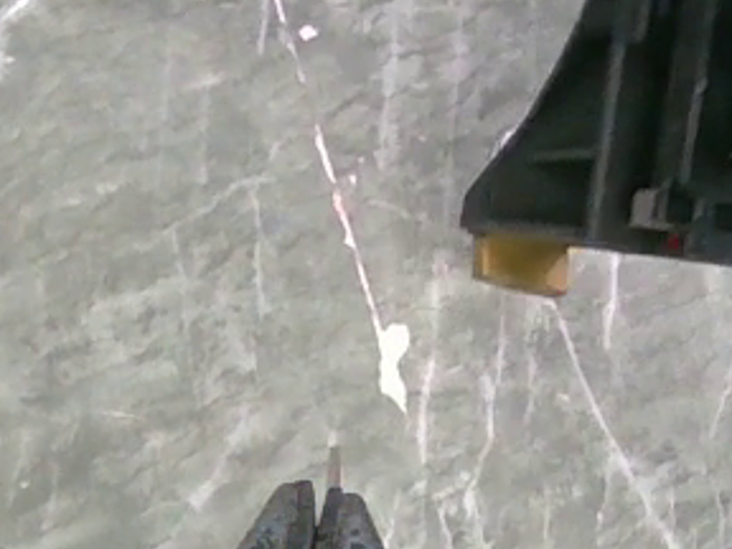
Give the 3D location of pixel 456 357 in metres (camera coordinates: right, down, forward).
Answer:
(0.035, 0.033, 0.426)

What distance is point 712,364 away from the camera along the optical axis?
47.0cm

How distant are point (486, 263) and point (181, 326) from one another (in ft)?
0.363

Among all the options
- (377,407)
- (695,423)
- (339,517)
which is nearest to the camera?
(339,517)

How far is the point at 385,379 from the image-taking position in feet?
1.353

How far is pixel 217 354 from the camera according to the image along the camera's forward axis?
391mm

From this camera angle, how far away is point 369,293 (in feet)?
1.376

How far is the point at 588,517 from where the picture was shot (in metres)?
0.429

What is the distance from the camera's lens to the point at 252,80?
42.5 cm

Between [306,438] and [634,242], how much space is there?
0.150m

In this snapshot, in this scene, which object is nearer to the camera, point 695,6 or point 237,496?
point 695,6

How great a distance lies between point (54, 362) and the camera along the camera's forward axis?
0.370 m

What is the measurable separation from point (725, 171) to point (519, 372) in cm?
16.7

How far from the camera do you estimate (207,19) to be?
42.5 centimetres

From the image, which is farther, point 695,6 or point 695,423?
point 695,423

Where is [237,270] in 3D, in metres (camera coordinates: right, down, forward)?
(-0.046, -0.001, 0.402)

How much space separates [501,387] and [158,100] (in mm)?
169

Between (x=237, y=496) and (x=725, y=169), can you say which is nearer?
(x=725, y=169)

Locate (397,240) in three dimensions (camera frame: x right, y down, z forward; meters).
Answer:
(0.013, -0.013, 0.430)

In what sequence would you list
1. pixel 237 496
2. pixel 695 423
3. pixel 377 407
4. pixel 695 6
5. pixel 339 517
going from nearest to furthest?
pixel 339 517, pixel 695 6, pixel 237 496, pixel 377 407, pixel 695 423

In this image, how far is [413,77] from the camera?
0.452 meters

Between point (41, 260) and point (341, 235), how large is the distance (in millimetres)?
111
